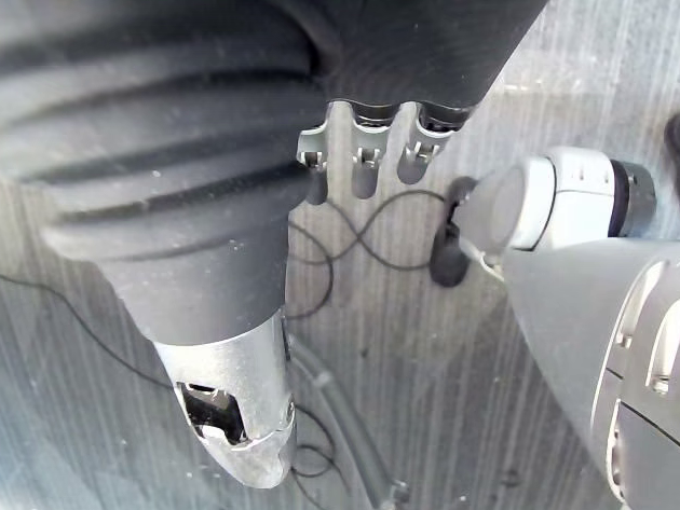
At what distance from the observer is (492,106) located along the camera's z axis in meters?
0.528

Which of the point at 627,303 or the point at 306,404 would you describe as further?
the point at 306,404

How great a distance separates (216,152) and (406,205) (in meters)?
0.563

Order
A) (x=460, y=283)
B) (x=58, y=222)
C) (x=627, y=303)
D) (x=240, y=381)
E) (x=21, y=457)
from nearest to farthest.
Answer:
1. (x=58, y=222)
2. (x=240, y=381)
3. (x=627, y=303)
4. (x=460, y=283)
5. (x=21, y=457)

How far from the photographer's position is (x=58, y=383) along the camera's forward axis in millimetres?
888

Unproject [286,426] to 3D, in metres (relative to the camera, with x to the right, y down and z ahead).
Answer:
(-0.012, 0.038, 0.071)

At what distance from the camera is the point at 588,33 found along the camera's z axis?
48.6 centimetres

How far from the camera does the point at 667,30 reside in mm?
467

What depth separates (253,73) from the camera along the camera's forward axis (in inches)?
1.74

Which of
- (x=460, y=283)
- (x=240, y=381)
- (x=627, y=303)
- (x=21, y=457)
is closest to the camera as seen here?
(x=240, y=381)

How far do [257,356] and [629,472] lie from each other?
0.663 feet

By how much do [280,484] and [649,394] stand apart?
2.900ft

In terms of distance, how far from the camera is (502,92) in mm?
521

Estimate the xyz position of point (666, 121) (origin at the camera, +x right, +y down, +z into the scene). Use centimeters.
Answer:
(48.4, -19.8, 49.5)

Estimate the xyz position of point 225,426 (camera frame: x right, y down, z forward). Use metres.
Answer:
(-0.025, 0.037, 0.068)

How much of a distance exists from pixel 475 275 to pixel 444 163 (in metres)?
0.205

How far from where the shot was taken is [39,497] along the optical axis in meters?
1.061

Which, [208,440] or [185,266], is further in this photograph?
[208,440]

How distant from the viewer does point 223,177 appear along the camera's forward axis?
1.80 inches

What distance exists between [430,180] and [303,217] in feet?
0.776

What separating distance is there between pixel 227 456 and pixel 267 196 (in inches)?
2.38

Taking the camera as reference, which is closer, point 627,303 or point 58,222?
point 58,222

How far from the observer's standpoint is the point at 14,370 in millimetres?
919
